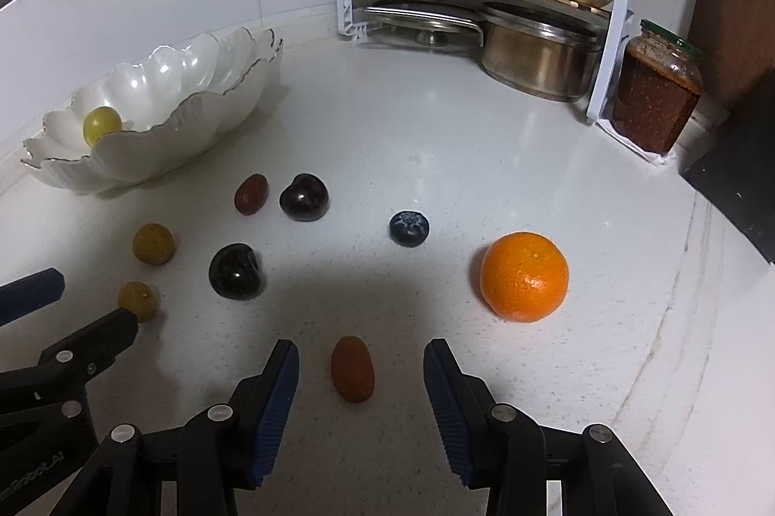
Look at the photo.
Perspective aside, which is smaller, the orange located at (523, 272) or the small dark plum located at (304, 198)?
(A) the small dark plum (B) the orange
(A)
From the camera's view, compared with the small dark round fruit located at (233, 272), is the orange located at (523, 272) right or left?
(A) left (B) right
(B)
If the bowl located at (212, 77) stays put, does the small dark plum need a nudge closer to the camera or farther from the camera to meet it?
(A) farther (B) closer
(A)
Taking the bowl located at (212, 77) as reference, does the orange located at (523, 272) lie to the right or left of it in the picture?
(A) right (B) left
(A)
